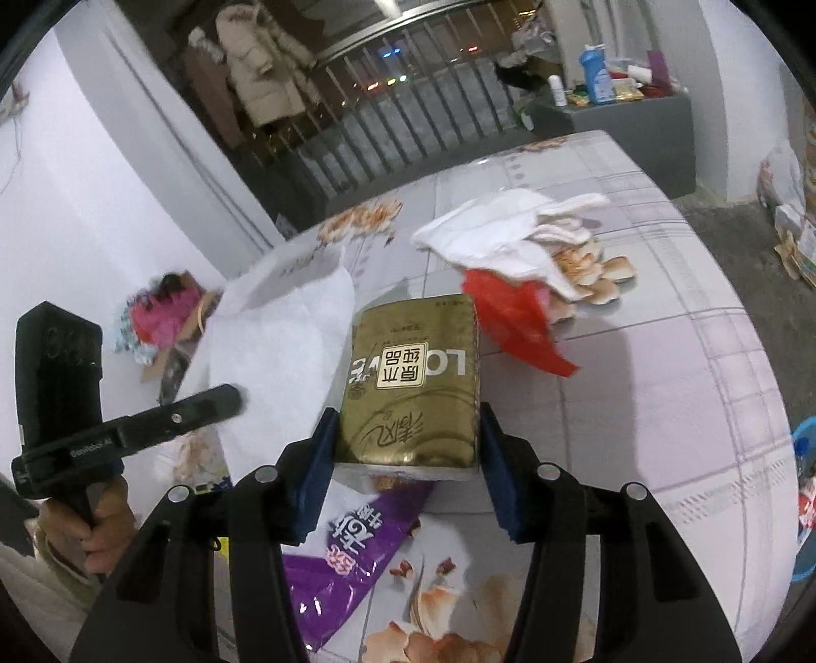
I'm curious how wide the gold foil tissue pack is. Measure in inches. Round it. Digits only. 2
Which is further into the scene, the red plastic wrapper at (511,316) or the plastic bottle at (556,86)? plastic bottle
